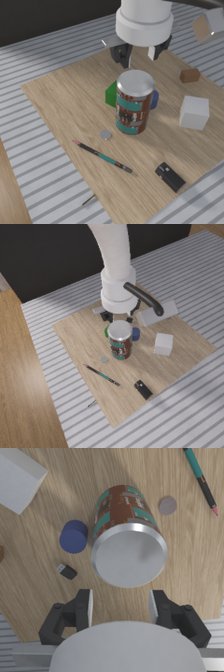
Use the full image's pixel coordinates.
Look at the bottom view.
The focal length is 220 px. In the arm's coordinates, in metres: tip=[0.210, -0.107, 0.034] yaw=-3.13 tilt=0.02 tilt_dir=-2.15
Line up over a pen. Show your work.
Pen: at (200, 478)
Where the gripper would land: (118, 572)
Gap right in the image ≈ 0.101 m
Gap up in the image ≈ 0.052 m
Image right, in the arm's axes = (cos(yaw), sin(yaw)) = (cos(-3.13), sin(-3.13)) = (-1.000, -0.012)
Image up, in the arm's axes = (-sin(yaw), cos(yaw)) = (0.012, -1.000)
Move = gap right · image right + gap up · image up = 0.101 · (-1.000, -0.012) + 0.052 · (0.012, -1.000) = (-0.100, -0.053) m
Target = tip + move = (0.210, -0.107) + (-0.100, -0.053) = (0.110, -0.160) m
Distance to move = √((-0.100)² + (-0.053)²) = 0.113 m
Lined up already (within 0.02 m)? 0.113 ≥ 0.02, so no
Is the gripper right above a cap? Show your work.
Cap: at (73, 536)
Where the gripper would land: (118, 572)
Gap right in the image ≈ -0.051 m
Gap up in the image ≈ -0.012 m (measured parallel to the ground, though from here the point appears above the landing spot)
Image right, in the arm's axes = (cos(yaw), sin(yaw)) = (cos(-3.13), sin(-3.13)) = (-1.000, -0.012)
Image up, in the arm's axes = (-sin(yaw), cos(yaw)) = (0.012, -1.000)
Move = gap right · image right + gap up · image up = -0.051 · (-1.000, -0.012) + (-0.012) · (0.012, -1.000) = (0.051, 0.013) m
Target = tip + move = (0.210, -0.107) + (0.051, 0.013) = (0.261, -0.094) m
Distance to move = √(0.051² + 0.013²) = 0.053 m
Lined up (within 0.02 m)? 0.053 ≥ 0.02, so no
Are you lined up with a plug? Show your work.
Plug: at (67, 571)
Where the gripper would land: (118, 572)
Gap right in the image ≈ -0.070 m
Gap up in the image ≈ -0.083 m
Image right, in the arm's axes = (cos(yaw), sin(yaw)) = (cos(-3.13), sin(-3.13)) = (-1.000, -0.012)
Image up, in the arm's axes = (-sin(yaw), cos(yaw)) = (0.012, -1.000)
Move = gap right · image right + gap up · image up = -0.070 · (-1.000, -0.012) + (-0.083) · (0.012, -1.000) = (0.069, 0.084) m
Target = tip + move = (0.210, -0.107) + (0.069, 0.084) = (0.279, -0.023) m
Distance to move = √(0.069² + 0.084²) = 0.109 m
Lined up (within 0.02 m)? 0.109 ≥ 0.02, so no
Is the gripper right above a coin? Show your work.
Coin: at (167, 506)
Where the gripper would land: (118, 572)
Gap right in the image ≈ 0.069 m
Gap up in the image ≈ 0.016 m
Image right, in the arm's axes = (cos(yaw), sin(yaw)) = (cos(-3.13), sin(-3.13)) = (-1.000, -0.012)
Image up, in the arm's axes = (-sin(yaw), cos(yaw)) = (0.012, -1.000)
Move = gap right · image right + gap up · image up = 0.069 · (-1.000, -0.012) + 0.016 · (0.012, -1.000) = (-0.069, -0.017) m
Target = tip + move = (0.210, -0.107) + (-0.069, -0.017) = (0.141, -0.124) m
Distance to move = √((-0.069)² + (-0.017)²) = 0.071 m
Lined up (within 0.02 m)? 0.071 ≥ 0.02, so no
